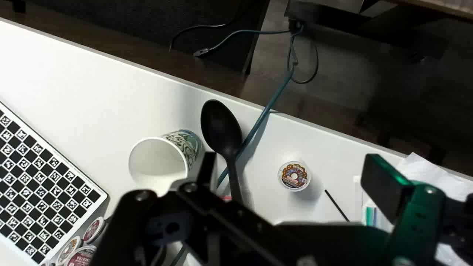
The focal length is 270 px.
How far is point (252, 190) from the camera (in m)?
0.48
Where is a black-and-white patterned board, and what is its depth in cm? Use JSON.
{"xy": [44, 191], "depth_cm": 54.9}
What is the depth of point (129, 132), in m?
0.50
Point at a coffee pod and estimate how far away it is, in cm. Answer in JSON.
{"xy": [294, 176], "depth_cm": 41.7}
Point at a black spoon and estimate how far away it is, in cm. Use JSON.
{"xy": [221, 129], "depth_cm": 41.7}
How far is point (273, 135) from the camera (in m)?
0.45
